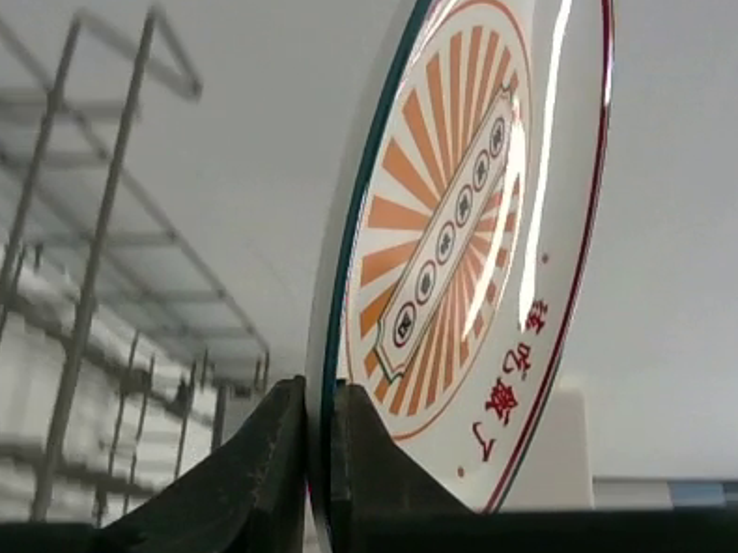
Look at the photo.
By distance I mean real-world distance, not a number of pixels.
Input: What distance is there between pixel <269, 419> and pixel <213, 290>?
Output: The distance is about 75.5 centimetres.
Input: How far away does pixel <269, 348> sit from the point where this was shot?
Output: 105.5 centimetres, roughly.
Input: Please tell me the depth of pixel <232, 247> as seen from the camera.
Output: About 74.9 centimetres.
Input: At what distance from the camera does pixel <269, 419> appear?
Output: 11.4 centimetres, roughly.
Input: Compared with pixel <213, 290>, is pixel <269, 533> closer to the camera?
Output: yes
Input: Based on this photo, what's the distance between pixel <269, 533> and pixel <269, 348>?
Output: 99.1 centimetres or so.
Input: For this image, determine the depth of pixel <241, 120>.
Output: The camera is 54.7 centimetres from pixel <241, 120>.
